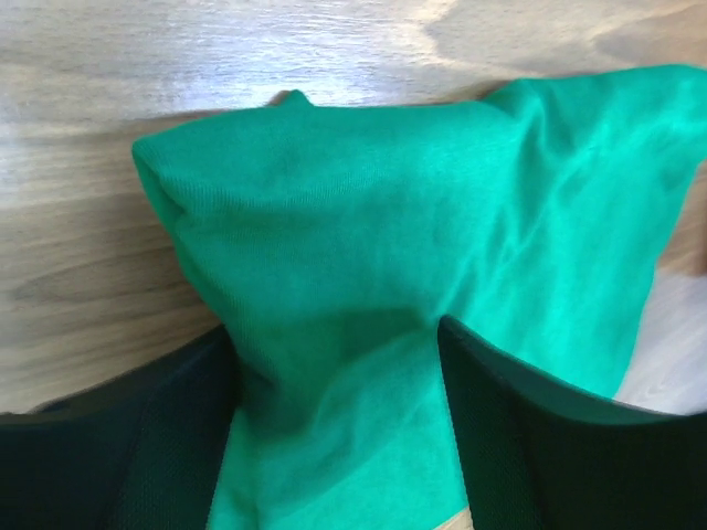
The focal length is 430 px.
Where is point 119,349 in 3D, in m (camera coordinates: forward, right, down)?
(0.130, -0.071, 0.024)

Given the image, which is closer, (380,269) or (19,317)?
(19,317)

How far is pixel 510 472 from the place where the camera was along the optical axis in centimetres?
7.5

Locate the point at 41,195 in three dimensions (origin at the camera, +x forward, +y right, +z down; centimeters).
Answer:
(10.8, -8.0, -1.9)

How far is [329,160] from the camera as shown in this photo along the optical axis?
139 millimetres

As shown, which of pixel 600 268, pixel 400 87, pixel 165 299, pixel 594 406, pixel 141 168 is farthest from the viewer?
pixel 600 268

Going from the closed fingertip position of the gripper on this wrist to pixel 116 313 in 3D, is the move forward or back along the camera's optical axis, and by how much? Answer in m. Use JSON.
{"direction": "back", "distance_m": 0.023}

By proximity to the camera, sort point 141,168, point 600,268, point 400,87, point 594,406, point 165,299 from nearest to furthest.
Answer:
point 594,406
point 141,168
point 165,299
point 400,87
point 600,268

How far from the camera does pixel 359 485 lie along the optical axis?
183 millimetres

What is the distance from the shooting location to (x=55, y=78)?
0.103 m

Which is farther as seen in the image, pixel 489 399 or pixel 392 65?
pixel 392 65

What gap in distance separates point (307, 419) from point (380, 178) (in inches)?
3.46

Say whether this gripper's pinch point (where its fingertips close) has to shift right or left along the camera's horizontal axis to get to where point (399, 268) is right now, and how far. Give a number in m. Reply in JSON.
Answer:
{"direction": "right", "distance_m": 0.022}

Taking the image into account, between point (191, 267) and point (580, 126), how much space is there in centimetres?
18.0

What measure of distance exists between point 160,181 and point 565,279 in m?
0.207

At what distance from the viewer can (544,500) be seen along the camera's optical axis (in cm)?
6.5

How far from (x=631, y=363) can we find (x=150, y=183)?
0.372 metres

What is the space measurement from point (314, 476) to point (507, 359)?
0.322ft

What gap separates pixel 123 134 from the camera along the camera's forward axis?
114mm

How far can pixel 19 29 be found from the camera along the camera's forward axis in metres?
0.097

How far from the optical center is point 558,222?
0.216 m

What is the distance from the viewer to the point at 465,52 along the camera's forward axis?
0.542 feet

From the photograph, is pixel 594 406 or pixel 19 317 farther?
pixel 19 317

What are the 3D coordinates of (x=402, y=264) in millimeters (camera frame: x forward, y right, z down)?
(163, 17, -2)

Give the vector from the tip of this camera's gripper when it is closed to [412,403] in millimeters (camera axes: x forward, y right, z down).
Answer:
(30, 30, 37)

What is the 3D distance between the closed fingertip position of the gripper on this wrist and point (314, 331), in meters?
0.009

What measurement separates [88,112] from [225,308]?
63 mm
